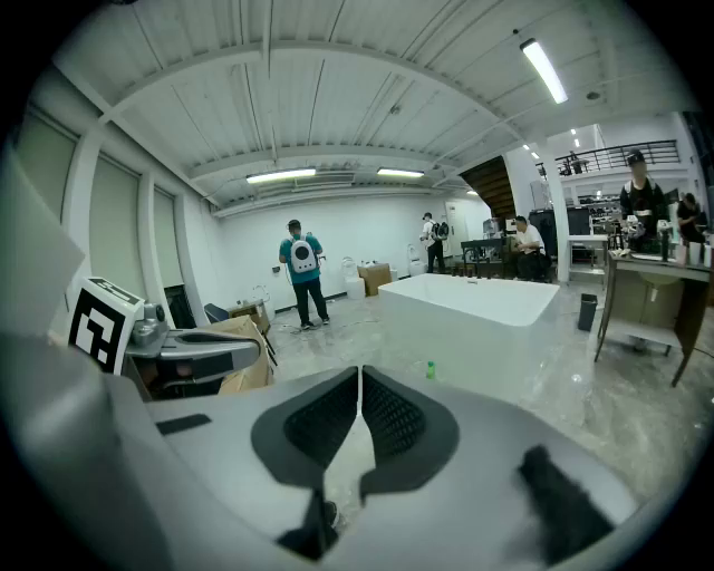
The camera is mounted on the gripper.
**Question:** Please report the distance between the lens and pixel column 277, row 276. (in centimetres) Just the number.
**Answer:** 377.8

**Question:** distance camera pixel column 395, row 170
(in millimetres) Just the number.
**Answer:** 3040

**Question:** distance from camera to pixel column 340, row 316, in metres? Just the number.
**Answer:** 2.862

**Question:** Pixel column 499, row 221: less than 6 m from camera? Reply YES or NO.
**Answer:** YES

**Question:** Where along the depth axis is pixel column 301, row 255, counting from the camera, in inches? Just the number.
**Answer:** 88.4

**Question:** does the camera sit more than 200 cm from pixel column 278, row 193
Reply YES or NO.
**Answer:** YES

